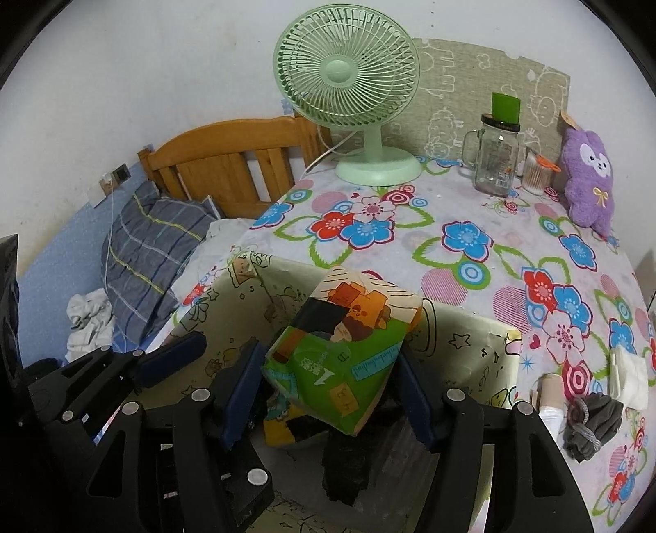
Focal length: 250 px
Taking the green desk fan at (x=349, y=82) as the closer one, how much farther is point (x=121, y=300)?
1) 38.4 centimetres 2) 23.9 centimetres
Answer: 1
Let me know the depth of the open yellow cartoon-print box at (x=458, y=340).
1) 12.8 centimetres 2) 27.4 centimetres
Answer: 1
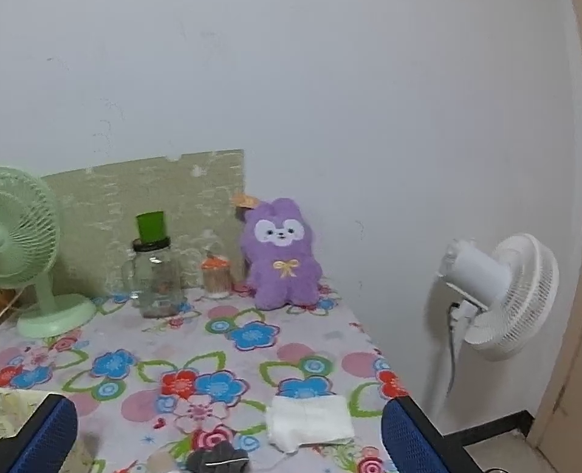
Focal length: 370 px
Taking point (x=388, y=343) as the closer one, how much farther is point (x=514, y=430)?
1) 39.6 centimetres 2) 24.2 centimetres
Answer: 2
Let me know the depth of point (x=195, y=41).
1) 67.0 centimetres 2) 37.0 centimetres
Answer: 1
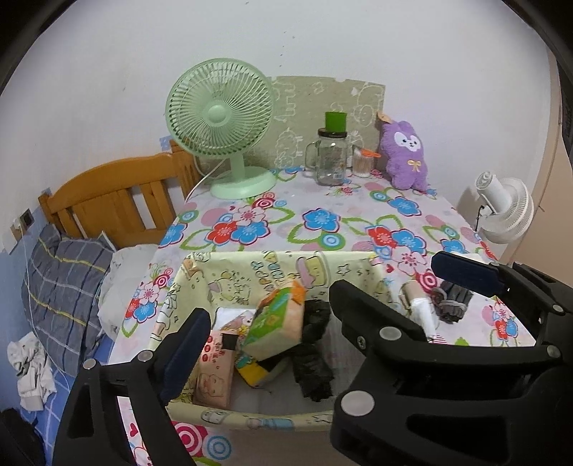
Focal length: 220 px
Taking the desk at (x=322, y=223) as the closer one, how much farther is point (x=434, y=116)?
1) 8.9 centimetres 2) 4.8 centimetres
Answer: 1
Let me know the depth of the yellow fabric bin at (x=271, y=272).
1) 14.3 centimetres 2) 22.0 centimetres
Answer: 2
